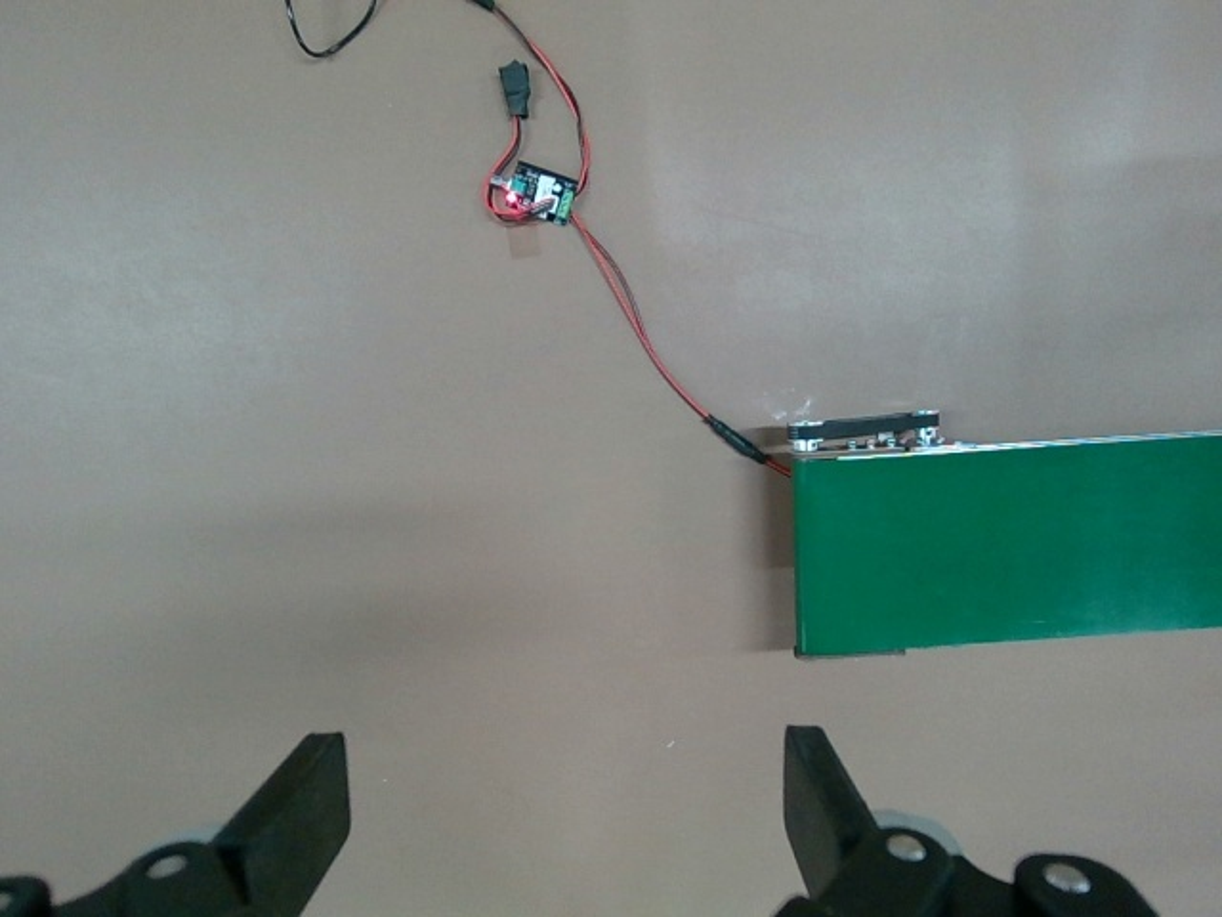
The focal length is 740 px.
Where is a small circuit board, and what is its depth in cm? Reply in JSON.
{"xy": [531, 186], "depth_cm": 56.5}
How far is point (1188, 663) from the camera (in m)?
0.63
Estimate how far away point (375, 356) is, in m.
0.59
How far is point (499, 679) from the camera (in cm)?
62.8
